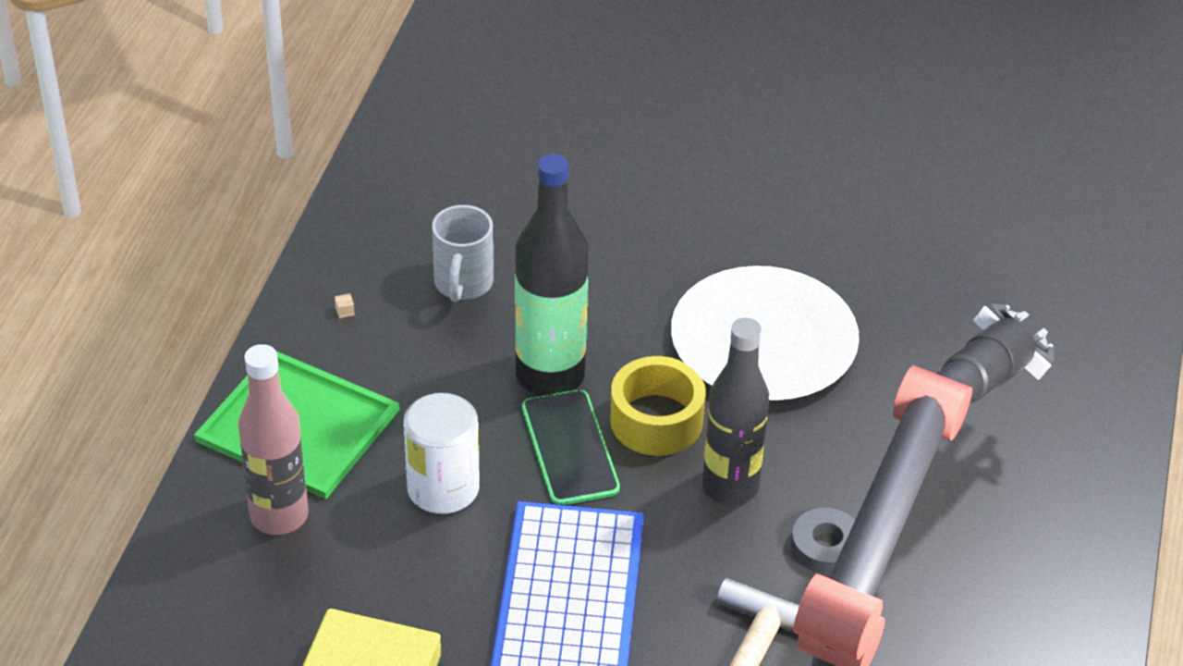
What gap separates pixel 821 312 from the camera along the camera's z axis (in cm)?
256.6

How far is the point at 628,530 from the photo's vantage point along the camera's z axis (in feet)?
7.642

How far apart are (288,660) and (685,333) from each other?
1.950 feet

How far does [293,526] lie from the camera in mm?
2337

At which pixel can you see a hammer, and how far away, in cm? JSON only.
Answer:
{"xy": [764, 620], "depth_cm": 224.2}

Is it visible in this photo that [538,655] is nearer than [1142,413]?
Yes

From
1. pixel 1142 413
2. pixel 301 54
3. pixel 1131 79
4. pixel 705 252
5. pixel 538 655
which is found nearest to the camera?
pixel 538 655

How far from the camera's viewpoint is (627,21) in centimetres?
294.7

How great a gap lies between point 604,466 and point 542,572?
0.162 meters

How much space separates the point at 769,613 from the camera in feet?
7.375

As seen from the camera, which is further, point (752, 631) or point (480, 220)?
point (480, 220)

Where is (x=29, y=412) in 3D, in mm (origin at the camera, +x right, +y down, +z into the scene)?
(-874, 123, 3560)

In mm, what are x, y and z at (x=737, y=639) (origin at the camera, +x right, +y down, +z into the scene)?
(144, 302, 2257)

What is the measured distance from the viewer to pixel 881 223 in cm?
268.8

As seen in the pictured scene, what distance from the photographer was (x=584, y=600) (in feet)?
7.431

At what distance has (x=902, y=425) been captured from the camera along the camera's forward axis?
7.109ft

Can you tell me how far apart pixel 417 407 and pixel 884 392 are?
0.528m

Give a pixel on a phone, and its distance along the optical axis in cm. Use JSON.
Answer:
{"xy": [570, 448], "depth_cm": 241.8}

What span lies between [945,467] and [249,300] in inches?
64.20
